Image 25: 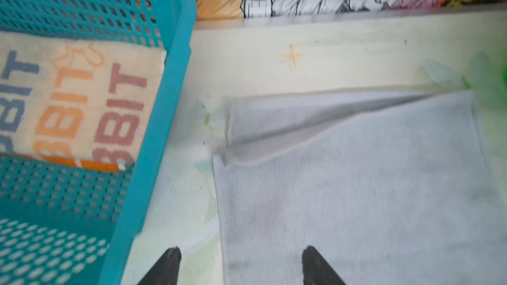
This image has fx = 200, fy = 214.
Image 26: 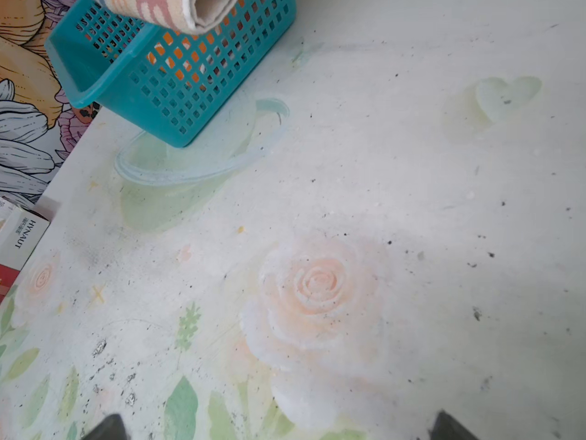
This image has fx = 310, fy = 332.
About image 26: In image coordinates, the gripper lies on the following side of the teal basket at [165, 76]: right.
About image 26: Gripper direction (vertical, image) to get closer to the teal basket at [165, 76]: up.
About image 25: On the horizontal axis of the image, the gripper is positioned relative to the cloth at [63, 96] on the right.
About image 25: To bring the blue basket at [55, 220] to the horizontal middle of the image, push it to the right.
